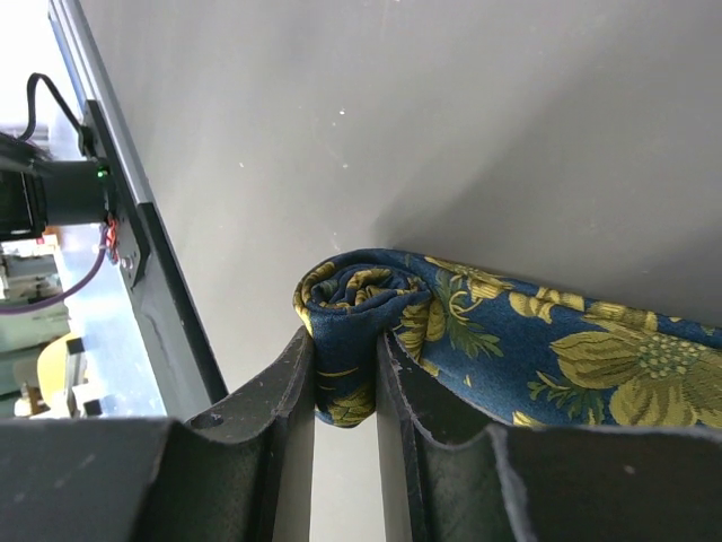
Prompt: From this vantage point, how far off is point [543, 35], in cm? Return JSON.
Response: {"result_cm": 11.3}

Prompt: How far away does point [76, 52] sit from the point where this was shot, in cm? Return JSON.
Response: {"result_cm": 49.4}

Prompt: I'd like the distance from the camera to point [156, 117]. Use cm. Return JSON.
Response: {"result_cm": 34.2}

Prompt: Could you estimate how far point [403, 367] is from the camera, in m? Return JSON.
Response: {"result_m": 0.105}

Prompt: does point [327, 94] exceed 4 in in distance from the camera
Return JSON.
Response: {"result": true}

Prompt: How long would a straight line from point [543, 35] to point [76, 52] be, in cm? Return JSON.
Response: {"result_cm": 56.3}

